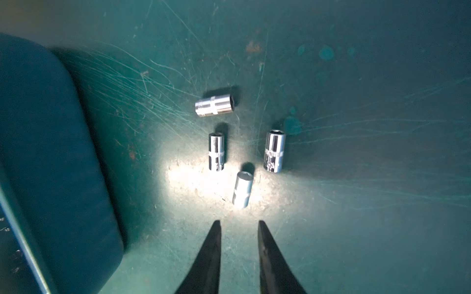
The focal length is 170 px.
Describe the move, relative to the hand, that would put the fingertips at the small shiny socket at (244, 181). (Unit: centimetres)
Answer: right: 0.6, up: 1.1 and forward: 3.3
